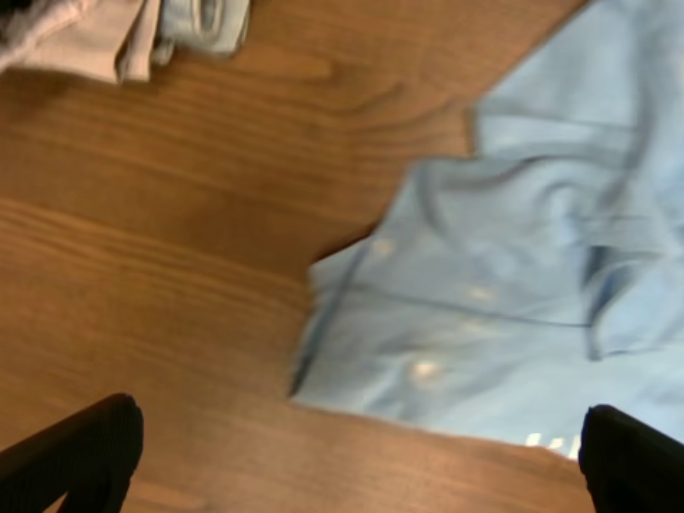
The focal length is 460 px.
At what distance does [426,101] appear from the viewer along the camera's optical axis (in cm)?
24.9

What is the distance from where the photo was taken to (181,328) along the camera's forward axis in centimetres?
28.7

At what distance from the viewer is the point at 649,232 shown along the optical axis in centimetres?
24.7

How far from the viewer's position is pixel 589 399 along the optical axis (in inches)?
10.51

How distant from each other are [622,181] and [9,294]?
370mm

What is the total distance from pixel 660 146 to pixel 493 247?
0.10 m

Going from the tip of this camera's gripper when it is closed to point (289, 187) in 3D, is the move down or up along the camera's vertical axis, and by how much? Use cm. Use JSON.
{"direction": "up", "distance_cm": 7.3}

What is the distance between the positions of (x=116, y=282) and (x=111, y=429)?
22.1 cm

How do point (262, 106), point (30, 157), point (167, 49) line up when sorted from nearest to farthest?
point (167, 49) → point (262, 106) → point (30, 157)

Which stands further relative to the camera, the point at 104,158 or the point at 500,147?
the point at 104,158

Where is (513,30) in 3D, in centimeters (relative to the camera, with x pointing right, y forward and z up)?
(9.1, 23.9, 11.9)

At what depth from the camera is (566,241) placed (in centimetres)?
25.3

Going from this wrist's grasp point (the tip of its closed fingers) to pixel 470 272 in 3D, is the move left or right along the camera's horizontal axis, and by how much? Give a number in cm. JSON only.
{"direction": "right", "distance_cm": 7.0}

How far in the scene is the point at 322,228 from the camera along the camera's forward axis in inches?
10.53

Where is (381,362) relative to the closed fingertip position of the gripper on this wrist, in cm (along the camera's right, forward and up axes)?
(2.0, 18.2, -3.0)

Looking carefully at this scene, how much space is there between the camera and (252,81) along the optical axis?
25.8 cm

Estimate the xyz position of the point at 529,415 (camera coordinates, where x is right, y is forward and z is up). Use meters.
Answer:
(0.113, 0.273, -0.096)

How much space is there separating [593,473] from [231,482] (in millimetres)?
266

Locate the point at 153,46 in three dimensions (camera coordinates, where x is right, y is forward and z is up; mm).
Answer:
(-84, 210, 94)

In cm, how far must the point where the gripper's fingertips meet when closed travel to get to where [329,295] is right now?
17.9

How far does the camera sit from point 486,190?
254mm

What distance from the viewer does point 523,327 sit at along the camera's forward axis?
0.26m

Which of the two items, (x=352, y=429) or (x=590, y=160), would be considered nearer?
(x=590, y=160)

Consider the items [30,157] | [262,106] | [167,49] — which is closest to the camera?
[167,49]

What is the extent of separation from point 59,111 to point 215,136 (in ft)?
0.31

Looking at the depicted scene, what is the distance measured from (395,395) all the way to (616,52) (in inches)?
8.92

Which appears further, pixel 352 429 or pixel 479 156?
pixel 352 429
